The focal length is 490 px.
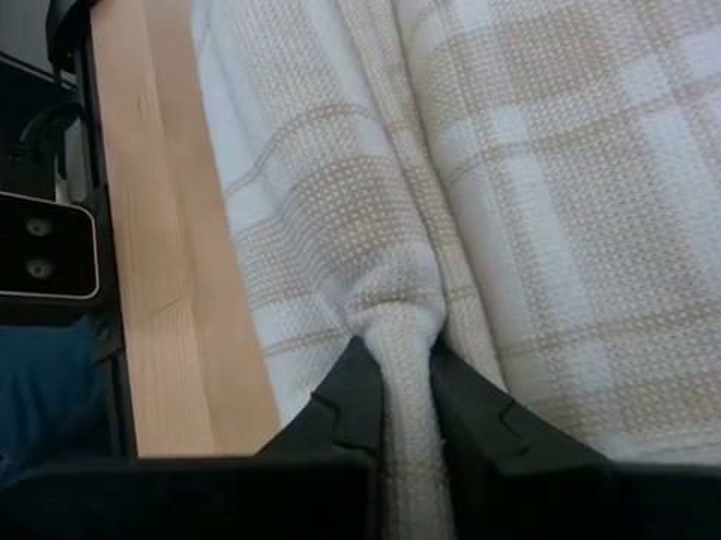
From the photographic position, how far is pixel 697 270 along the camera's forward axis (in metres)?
0.090

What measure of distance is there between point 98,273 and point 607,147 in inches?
6.88

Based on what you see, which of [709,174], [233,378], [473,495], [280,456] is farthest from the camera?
[233,378]

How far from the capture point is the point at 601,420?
9.1cm

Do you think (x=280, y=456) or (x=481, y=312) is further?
(x=481, y=312)

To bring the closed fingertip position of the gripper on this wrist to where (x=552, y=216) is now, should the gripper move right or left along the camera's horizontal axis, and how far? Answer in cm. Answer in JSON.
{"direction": "right", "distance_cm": 3.0}

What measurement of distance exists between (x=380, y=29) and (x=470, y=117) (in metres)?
0.037

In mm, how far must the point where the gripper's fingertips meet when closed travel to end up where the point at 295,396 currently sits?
28

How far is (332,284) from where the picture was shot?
108 millimetres

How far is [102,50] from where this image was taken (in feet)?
0.646

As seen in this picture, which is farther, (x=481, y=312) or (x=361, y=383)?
(x=481, y=312)

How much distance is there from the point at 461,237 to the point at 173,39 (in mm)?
132

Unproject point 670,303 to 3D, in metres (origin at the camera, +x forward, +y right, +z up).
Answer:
(0.091, 0.058, -0.006)

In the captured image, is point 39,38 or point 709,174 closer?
point 709,174

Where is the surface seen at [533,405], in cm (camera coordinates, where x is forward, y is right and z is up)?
(9.8, 3.5, -2.7)

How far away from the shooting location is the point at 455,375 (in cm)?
8.3

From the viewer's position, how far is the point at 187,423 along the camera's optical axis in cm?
15.0

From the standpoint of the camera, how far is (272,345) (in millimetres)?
118

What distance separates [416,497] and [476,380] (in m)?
0.021

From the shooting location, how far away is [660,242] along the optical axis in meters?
0.093

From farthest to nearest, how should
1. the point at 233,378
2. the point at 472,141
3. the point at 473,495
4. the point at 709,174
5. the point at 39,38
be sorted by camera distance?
the point at 39,38
the point at 233,378
the point at 472,141
the point at 709,174
the point at 473,495

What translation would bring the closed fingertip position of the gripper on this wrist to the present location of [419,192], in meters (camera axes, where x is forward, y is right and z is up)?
(0.004, 0.003, 0.037)

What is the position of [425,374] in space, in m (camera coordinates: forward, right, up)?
(0.087, 0.012, -0.019)

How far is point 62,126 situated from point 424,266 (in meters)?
0.192

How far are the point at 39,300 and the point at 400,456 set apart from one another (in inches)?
6.50

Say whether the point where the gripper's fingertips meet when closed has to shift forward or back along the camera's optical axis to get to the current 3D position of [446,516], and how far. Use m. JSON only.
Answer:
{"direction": "back", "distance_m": 0.032}

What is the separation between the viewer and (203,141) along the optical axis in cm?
15.9
